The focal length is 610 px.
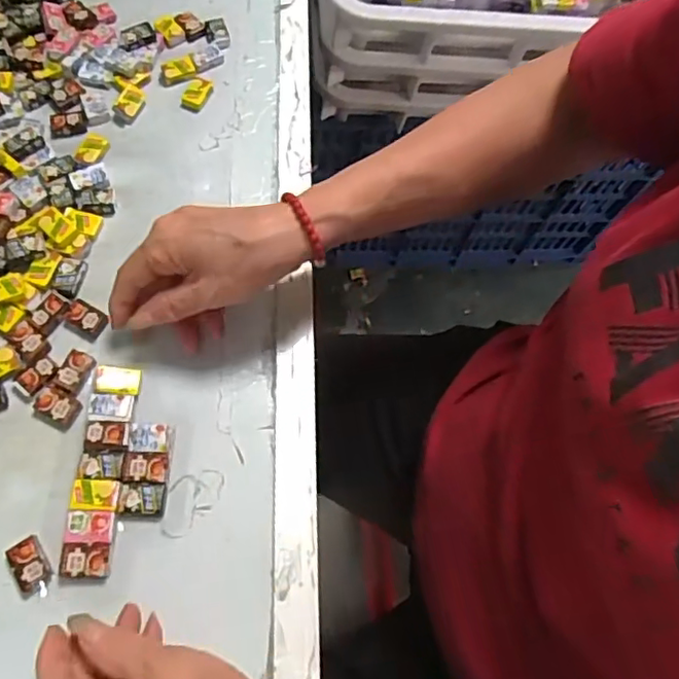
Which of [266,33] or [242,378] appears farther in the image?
[266,33]

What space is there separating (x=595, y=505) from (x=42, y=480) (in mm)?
289

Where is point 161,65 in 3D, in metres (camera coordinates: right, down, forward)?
(-0.143, -0.219, 0.455)

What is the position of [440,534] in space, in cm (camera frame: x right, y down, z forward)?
(5.9, 11.5, 38.1)

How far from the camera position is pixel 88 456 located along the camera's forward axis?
348 mm

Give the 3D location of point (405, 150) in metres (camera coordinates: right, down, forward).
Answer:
(0.038, -0.112, 0.351)

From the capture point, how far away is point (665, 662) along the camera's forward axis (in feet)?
0.755

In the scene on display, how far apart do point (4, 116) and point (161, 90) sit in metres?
0.119

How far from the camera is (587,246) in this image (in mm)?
1204

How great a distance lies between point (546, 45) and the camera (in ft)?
2.156

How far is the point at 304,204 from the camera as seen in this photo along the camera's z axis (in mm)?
331

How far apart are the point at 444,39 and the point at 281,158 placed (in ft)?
1.051

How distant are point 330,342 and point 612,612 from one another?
1.171 feet

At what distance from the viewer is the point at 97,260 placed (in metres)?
0.396

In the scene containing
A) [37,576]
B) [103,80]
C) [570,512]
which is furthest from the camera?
[103,80]

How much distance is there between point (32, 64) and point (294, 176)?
0.228 metres

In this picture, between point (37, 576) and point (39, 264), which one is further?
point (39, 264)

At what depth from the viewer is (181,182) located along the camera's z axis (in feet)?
1.408

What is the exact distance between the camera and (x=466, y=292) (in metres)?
1.214

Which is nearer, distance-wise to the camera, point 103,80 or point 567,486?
point 567,486

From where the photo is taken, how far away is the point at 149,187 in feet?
1.389

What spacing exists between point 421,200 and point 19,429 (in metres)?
0.277

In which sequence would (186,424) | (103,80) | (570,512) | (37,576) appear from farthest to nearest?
(103,80)
(186,424)
(37,576)
(570,512)
